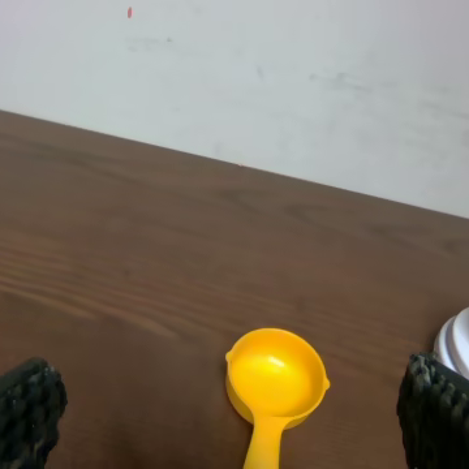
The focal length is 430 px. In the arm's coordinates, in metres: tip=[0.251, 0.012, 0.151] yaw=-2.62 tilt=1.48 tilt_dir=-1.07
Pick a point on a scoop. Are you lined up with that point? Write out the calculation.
Scoop: pixel (274, 382)
Spot straight below the gripper: below the picture
Error right in the picture ≈ 0.061 m
Error up in the picture ≈ 0.132 m
Picture right, in the arm's axes = (cos(yaw), sin(yaw)) = (cos(-2.62), sin(-2.62)) = (-0.867, -0.498)
Picture up, in the arm's axes = (-sin(yaw), cos(yaw)) = (0.498, -0.867)
Move = error right × picture right + error up × picture up = 0.061 × (-0.867, -0.498) + 0.132 × (0.498, -0.867) = (0.013, -0.145) m
New position = tip + move = (0.251, 0.012) + (0.013, -0.145) = (0.264, -0.133) m
Length of the move = √(0.013² + (-0.145)²) = 0.146 m
Lined up (within 0.02 m)? 0.146 ≥ 0.02, so no
